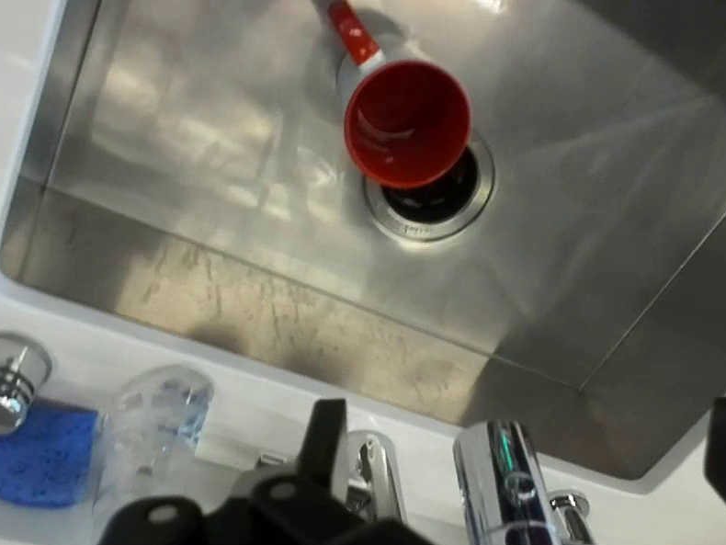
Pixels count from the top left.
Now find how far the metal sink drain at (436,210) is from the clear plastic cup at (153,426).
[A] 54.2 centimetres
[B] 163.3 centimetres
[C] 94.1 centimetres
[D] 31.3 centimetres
D

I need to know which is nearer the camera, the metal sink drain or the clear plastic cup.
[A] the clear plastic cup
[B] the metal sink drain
A

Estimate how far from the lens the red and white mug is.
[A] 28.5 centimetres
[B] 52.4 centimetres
B

